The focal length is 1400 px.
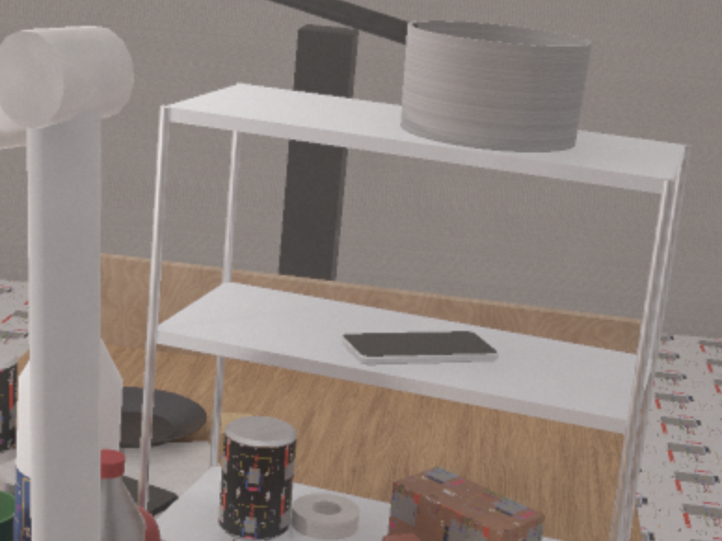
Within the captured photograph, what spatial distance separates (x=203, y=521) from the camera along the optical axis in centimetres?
145.5

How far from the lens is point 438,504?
1.38 meters

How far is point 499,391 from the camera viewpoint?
1280mm

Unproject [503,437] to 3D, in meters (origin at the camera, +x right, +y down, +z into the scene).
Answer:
(0.182, 0.214, 1.793)

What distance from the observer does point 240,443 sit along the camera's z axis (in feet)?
4.58

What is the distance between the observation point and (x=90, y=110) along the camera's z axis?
2.610 ft

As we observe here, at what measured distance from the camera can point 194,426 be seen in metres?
1.69

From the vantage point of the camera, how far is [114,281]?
1964mm

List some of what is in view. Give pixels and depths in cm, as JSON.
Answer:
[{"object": "box", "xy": [469, 532], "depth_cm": 135.1}]

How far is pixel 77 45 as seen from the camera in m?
0.78
